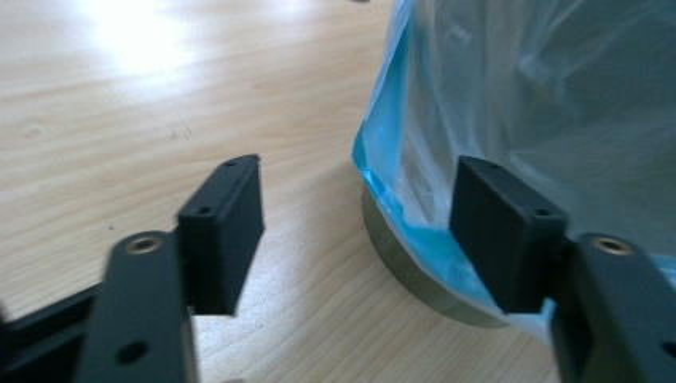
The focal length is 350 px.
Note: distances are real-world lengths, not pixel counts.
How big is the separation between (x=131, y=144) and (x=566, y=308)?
256 millimetres

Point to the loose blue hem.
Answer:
[383,160]

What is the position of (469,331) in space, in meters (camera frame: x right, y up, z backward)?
(0.082, -0.087, -0.216)

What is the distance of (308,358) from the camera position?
18.4 centimetres

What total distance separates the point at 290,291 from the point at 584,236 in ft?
0.524

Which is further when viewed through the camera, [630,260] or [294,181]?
[294,181]

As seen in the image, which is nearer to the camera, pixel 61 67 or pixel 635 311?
pixel 635 311

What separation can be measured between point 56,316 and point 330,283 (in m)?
0.157

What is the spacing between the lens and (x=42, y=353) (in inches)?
2.41

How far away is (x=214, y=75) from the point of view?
296 mm

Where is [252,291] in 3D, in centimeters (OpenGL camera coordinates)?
(-4.8, -5.7, -19.7)

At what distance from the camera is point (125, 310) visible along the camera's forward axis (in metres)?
0.057

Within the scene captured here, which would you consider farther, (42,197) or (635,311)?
(42,197)

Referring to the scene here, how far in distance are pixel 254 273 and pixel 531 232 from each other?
16.2 cm

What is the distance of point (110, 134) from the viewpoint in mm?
236

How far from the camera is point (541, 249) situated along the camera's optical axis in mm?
76

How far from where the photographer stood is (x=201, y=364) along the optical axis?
169 mm

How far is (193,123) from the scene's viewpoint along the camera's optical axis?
10.22 inches
